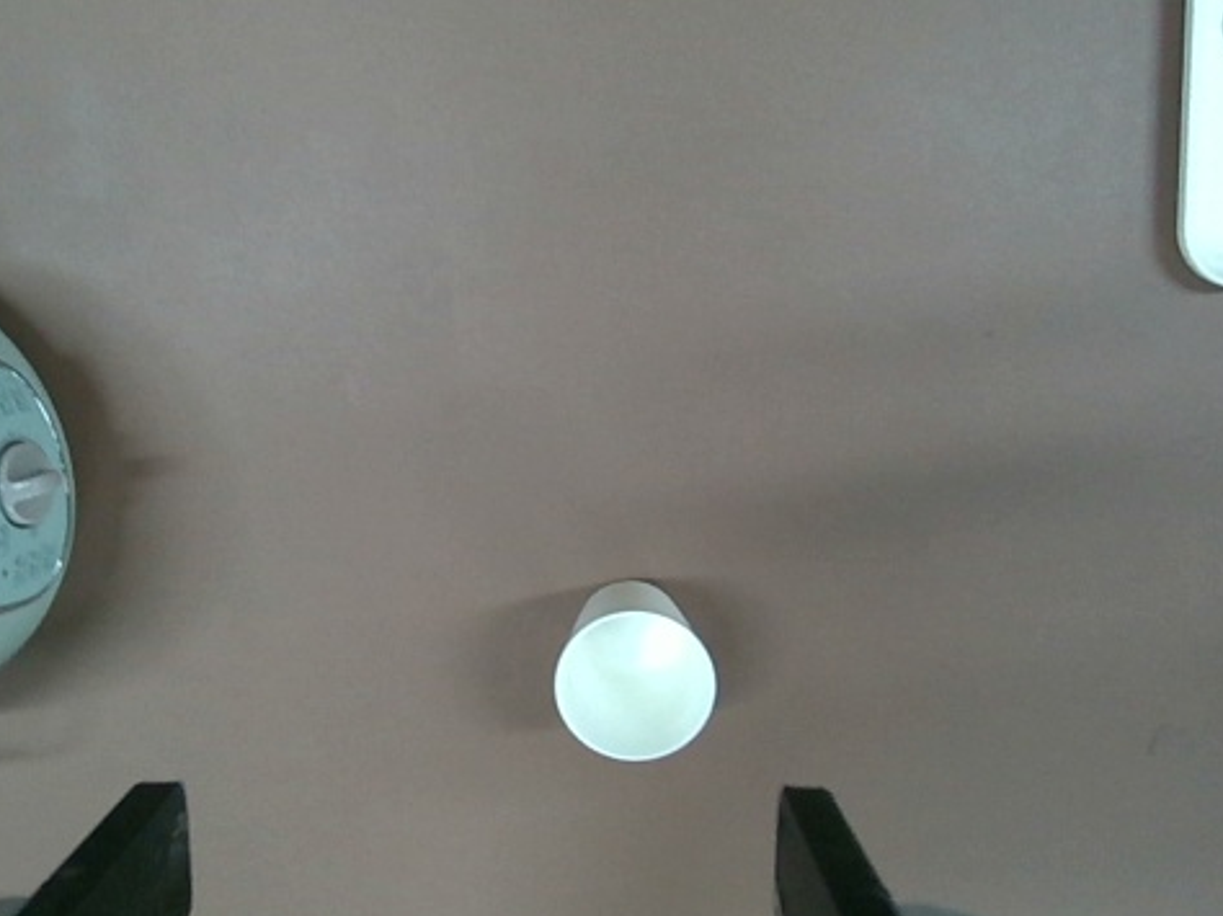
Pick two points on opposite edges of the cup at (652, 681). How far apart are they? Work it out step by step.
True size ≈ 7.7 cm
Opposite edges: (568, 640), (711, 711)
Size in pixels = √((711 - 568)² + (711 - 640)²) = 160 px
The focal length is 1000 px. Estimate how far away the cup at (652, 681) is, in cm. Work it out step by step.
Depth = focal length × true size / size in pixels = 1000 × 7.7 / 160 = 48.1 cm
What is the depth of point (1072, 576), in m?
0.55
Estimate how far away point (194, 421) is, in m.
0.55
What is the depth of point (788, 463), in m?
0.54
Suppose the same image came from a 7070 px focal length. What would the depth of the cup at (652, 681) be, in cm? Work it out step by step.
Depth = focal length × true size / size in pixels = 7070 × 7.7 / 160 = 340.2 cm
